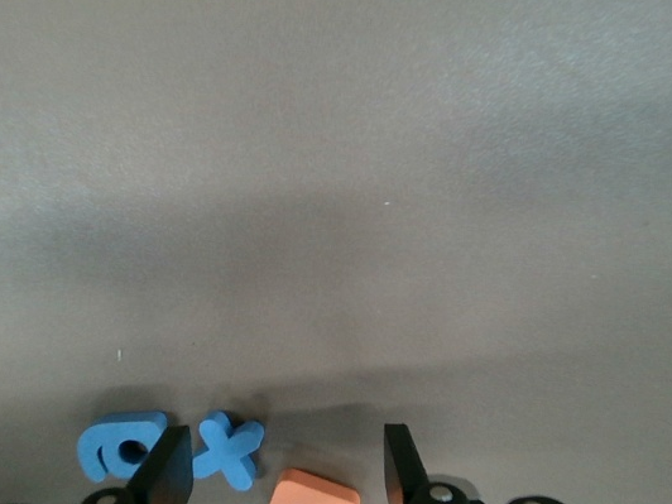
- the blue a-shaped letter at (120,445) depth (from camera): 0.171 m
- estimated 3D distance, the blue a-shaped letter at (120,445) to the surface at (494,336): 0.137 m
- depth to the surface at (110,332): 0.171 m
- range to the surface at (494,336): 0.166 m
